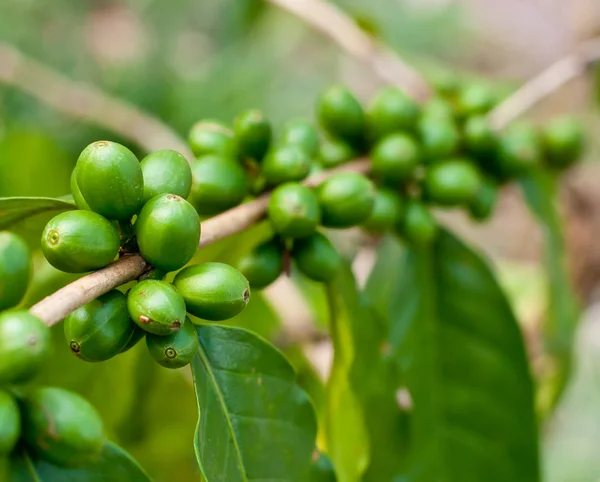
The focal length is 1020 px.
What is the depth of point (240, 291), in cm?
18.0
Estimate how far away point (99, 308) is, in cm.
17.3
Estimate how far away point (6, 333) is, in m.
0.151
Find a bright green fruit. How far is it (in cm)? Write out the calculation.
Location: (61, 427)
Opposite edges: (24, 398), (99, 455)
Span in the image = √((99 − 24)² + (455 − 398)²) = 94 px
True span ≈ 1.5 cm
Depth = focal length × true span ÷ span in the image = 1020 × 1.5 ÷ 94 = 16.3 cm
